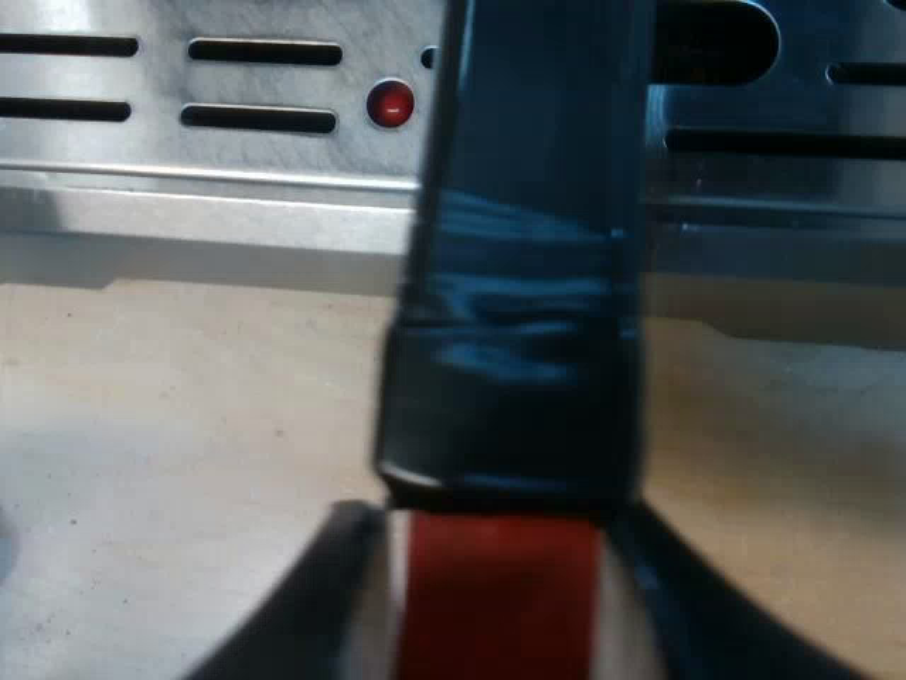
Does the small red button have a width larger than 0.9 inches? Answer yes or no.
No.

